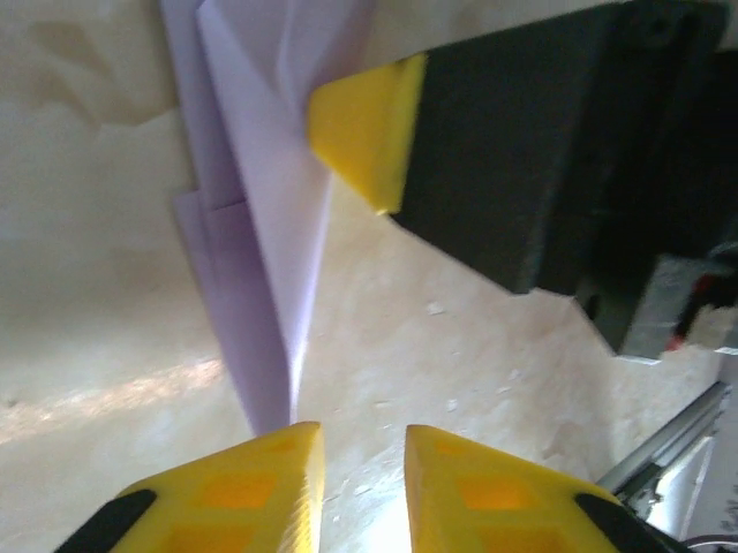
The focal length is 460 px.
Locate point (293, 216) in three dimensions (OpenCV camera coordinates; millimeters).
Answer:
(-20, -19, 134)

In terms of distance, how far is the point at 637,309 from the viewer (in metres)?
0.089

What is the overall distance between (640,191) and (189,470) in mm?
103

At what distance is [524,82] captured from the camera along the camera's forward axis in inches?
3.38

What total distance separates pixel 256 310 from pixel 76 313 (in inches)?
1.83

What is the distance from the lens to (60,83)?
0.094 metres

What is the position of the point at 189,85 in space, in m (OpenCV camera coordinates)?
(-0.042, -0.047, 0.109)

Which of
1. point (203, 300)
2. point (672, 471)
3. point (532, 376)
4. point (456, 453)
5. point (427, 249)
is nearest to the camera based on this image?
point (456, 453)

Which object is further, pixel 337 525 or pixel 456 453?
pixel 337 525

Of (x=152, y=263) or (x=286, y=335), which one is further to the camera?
(x=286, y=335)

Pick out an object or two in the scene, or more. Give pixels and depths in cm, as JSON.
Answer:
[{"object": "pale lavender folded paper", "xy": [260, 230], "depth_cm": 13.0}]

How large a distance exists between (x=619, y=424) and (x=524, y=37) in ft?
1.217

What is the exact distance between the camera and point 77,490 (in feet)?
0.387

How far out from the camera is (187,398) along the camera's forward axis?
0.130 meters

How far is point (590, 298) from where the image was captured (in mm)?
108

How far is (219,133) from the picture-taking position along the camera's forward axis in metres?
0.116

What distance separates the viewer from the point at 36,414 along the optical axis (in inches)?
4.22

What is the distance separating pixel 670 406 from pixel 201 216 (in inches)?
19.46
